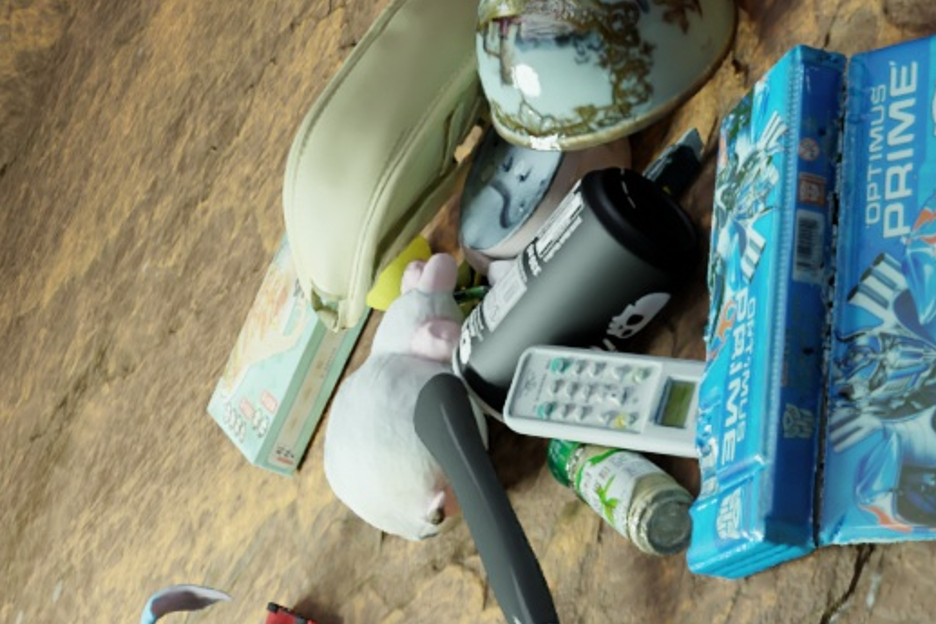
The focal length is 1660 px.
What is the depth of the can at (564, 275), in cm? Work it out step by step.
Edge pixels: (476, 395), (673, 198)
Physical size across the line of sight ≈ 15.8 cm
Apparent size = √((673 − 476)² + (395 − 198)²) = 279 px
Distance = focal length × physical size / apparent size = 1660 × 15.8 / 279 = 94.0 cm
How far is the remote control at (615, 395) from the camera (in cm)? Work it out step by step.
Edge pixels: (509, 390), (696, 409)
Physical size across the line of sight ≈ 9.9 cm
Apparent size = √((696 − 509)² + (409 − 390)²) = 188 px
Distance = focal length × physical size / apparent size = 1660 × 9.9 / 188 = 87.4 cm
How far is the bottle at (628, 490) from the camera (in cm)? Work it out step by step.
Edge pixels: (554, 440), (688, 545)
Physical size across the line of sight ≈ 8.9 cm
Apparent size = √((688 − 554)² + (545 − 440)²) = 170 px
Distance = focal length × physical size / apparent size = 1660 × 8.9 / 170 = 86.9 cm
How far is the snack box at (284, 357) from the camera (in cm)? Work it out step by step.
Edge pixels: (282, 239), (292, 474)
Physical size across the line of sight ≈ 19.1 cm
Apparent size = √((292 − 282)² + (474 − 239)²) = 235 px
Distance = focal length × physical size / apparent size = 1660 × 19.1 / 235 = 134.9 cm
